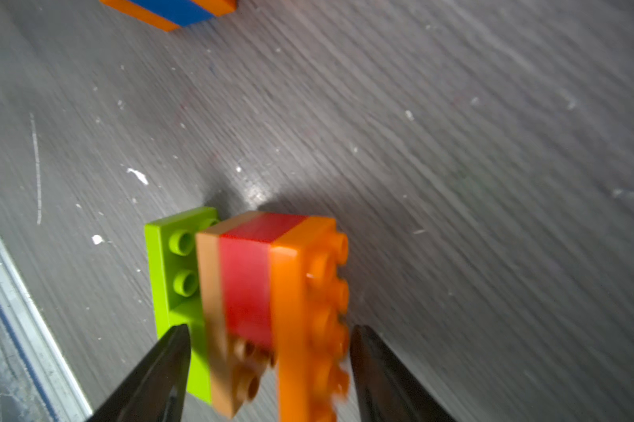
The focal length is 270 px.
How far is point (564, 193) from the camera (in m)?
0.072
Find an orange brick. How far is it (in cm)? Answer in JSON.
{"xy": [308, 292], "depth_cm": 7.6}
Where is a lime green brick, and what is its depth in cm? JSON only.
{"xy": [171, 242], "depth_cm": 10.1}
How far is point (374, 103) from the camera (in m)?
0.090
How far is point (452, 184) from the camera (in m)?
0.084
